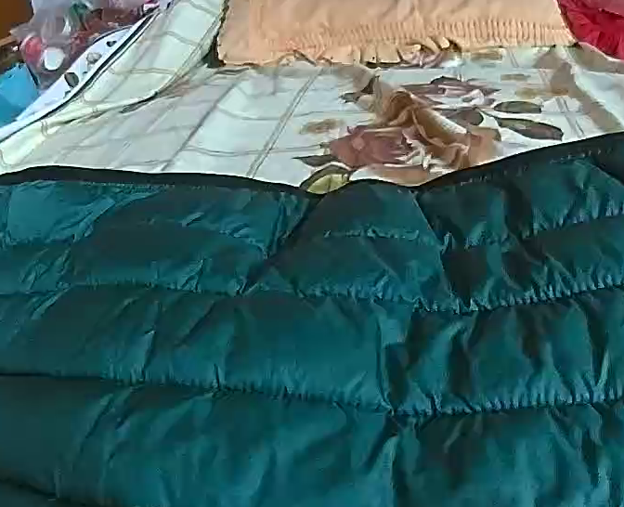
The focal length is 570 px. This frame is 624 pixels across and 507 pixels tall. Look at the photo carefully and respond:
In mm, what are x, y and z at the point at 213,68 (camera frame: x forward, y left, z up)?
(1084, 202, 368)

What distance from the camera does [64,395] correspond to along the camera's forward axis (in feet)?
0.570

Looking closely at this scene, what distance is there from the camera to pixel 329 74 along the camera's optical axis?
30.30 inches

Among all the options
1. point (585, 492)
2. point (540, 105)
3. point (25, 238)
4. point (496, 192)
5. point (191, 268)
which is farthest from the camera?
point (540, 105)

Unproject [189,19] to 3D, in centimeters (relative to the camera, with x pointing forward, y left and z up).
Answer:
(109.8, 26.2, 48.7)

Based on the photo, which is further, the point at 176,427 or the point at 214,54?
the point at 214,54

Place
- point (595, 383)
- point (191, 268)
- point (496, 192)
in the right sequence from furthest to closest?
point (496, 192)
point (191, 268)
point (595, 383)

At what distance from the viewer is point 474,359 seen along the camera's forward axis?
0.168 metres

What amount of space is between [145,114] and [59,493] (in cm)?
71.0

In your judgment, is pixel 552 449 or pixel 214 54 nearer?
pixel 552 449

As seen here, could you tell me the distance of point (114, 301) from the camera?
202mm

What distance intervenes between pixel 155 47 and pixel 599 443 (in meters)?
1.114

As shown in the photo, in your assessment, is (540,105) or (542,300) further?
(540,105)

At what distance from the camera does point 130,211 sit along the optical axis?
0.269 m

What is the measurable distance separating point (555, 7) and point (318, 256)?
95.3 cm

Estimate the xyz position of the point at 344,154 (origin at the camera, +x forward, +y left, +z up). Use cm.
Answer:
(52.6, -2.9, 9.2)

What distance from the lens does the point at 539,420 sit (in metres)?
0.145

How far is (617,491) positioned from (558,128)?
0.463 meters

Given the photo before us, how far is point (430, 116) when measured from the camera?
1.729ft

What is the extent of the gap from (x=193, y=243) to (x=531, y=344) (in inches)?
5.37

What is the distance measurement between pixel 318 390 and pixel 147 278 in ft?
0.291

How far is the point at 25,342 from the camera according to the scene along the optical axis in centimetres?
20.0

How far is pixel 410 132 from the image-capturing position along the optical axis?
546 millimetres
